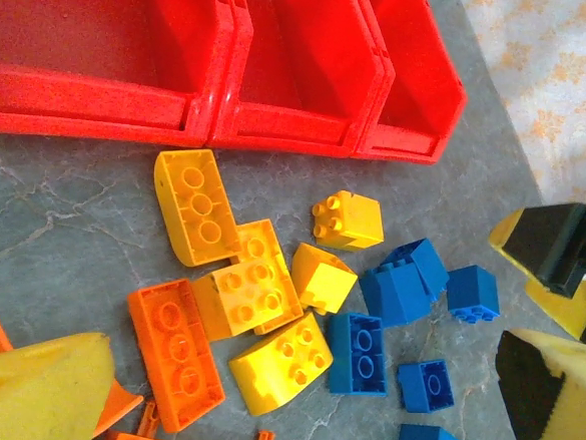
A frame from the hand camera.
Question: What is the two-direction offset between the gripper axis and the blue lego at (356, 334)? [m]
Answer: 0.035 to the right; 0.111 down

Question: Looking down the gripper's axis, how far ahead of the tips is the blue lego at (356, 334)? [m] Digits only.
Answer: 0.121

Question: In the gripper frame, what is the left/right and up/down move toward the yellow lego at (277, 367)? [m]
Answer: 0.012 to the left; 0.098 down

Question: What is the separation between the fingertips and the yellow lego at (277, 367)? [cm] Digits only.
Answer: 12.9

